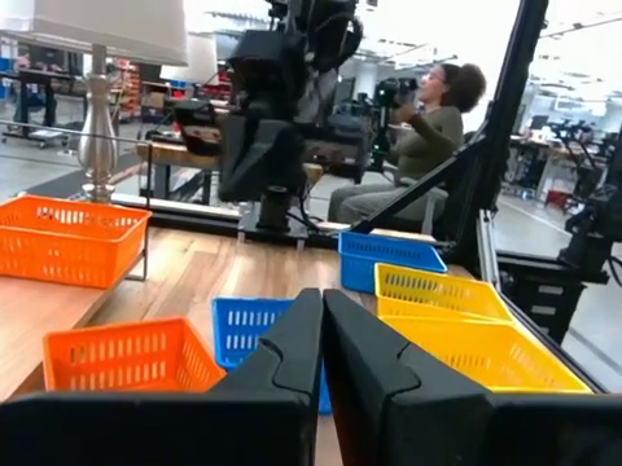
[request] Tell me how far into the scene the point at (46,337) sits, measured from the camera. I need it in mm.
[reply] 289 millimetres
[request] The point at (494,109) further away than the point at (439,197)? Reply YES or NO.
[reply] NO
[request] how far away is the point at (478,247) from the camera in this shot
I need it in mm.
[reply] 775 millimetres
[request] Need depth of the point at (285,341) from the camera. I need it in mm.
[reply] 73 millimetres
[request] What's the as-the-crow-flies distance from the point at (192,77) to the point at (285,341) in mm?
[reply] 1995 millimetres
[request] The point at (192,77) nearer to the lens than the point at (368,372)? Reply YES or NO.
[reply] NO
